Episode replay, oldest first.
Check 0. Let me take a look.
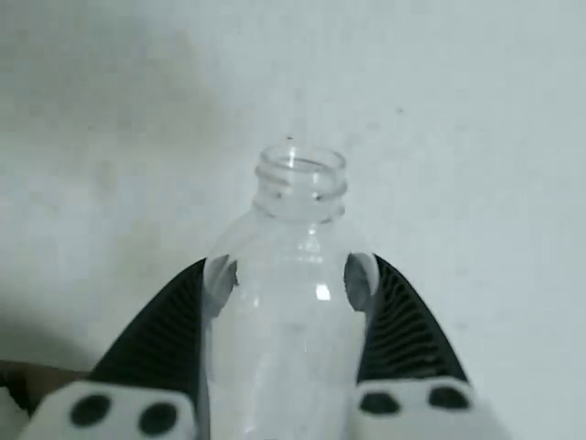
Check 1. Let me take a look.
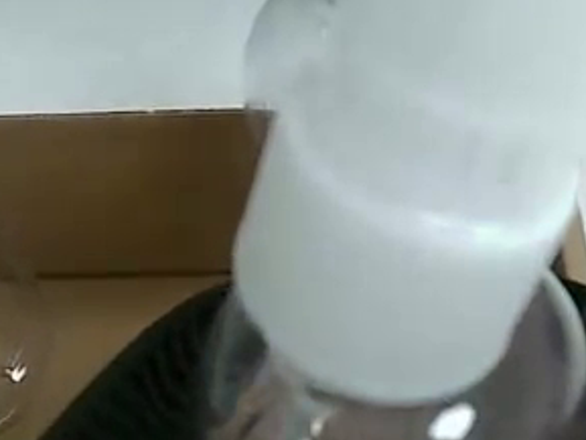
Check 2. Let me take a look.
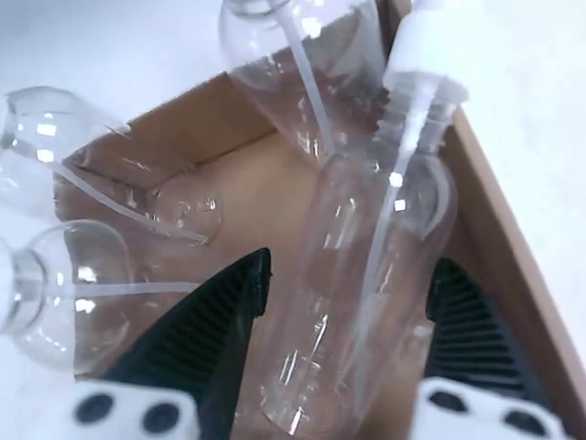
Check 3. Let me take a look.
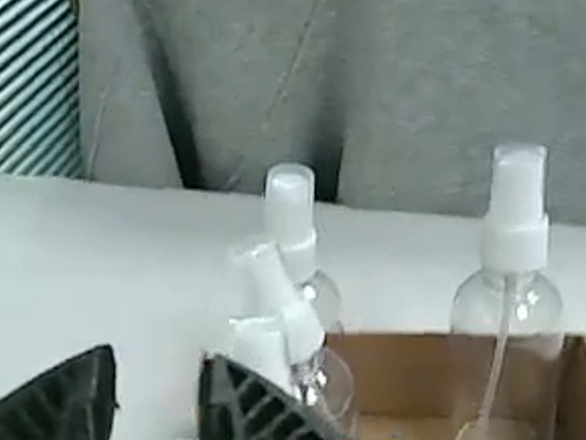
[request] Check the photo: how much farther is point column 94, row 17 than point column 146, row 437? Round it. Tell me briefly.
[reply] I'd say 12 centimetres.
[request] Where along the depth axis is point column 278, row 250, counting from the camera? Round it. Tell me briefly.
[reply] Roughly 31 centimetres from the viewpoint.
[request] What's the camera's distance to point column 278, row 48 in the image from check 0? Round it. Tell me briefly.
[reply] 17 centimetres from the camera.
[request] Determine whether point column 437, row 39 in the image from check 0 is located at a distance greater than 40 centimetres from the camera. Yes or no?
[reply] No.
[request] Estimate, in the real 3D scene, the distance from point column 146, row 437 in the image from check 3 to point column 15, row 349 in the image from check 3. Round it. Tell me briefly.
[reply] Close to 11 centimetres.
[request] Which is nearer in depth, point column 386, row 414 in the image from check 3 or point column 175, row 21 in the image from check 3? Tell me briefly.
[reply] Point column 386, row 414 in the image from check 3, I think.
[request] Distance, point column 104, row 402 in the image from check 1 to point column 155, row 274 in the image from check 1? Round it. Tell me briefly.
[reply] About 10 centimetres, straight-line.
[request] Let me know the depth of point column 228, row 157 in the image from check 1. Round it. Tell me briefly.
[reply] The camera is 17 centimetres from point column 228, row 157 in the image from check 1.
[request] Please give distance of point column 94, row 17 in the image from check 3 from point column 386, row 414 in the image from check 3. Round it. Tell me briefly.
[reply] Somewhere around 30 centimetres.
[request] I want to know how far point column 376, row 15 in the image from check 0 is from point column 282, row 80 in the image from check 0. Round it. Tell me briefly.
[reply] Straight line: 5 centimetres.
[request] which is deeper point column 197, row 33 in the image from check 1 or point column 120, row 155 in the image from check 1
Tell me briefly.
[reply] Point column 197, row 33 in the image from check 1 is further away.
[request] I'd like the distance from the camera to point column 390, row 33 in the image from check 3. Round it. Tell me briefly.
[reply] 49 centimetres.
